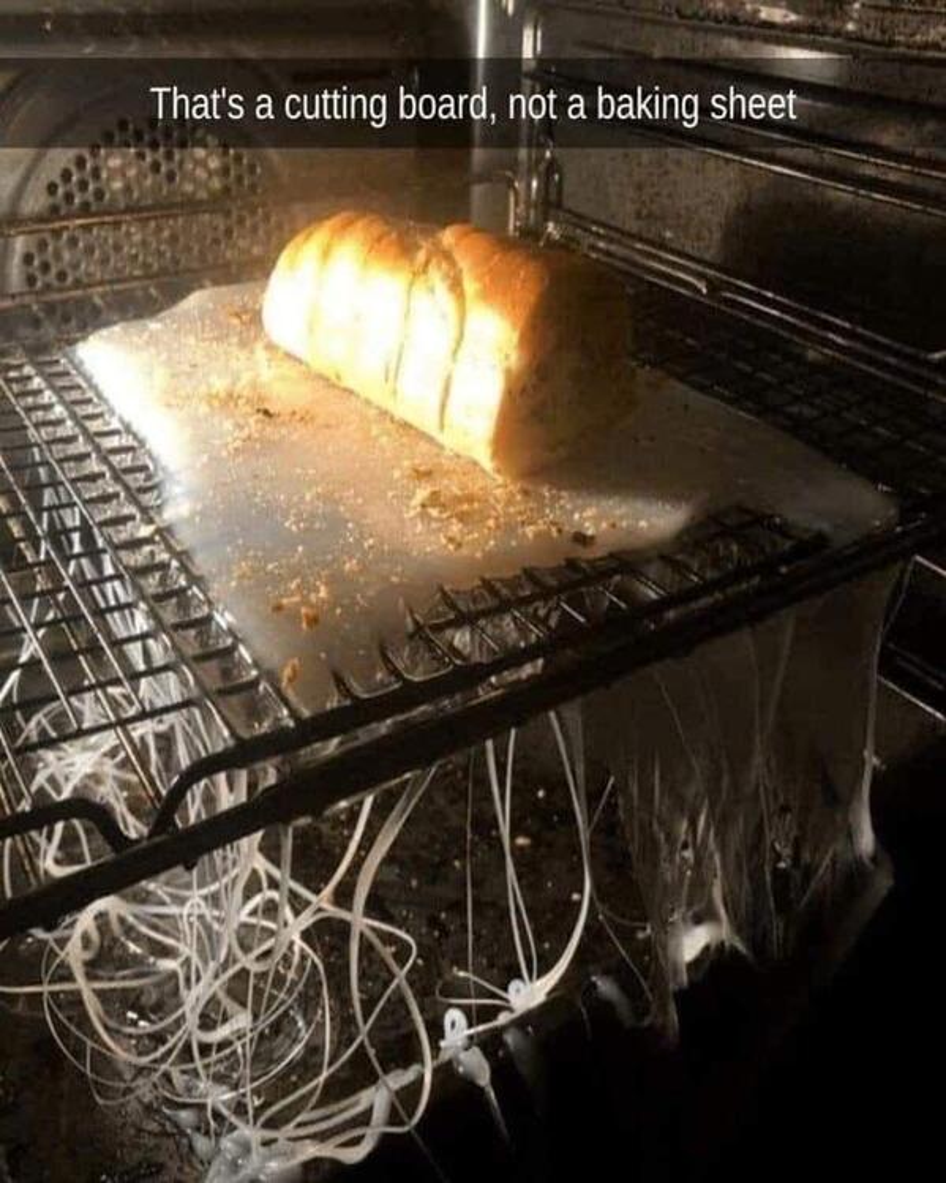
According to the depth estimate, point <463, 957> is 957 millimetres from the camera.
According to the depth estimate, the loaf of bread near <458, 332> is 857 millimetres from the camera.
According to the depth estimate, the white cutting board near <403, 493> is 828 millimetres from the camera.
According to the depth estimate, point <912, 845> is 935 millimetres from the camera.
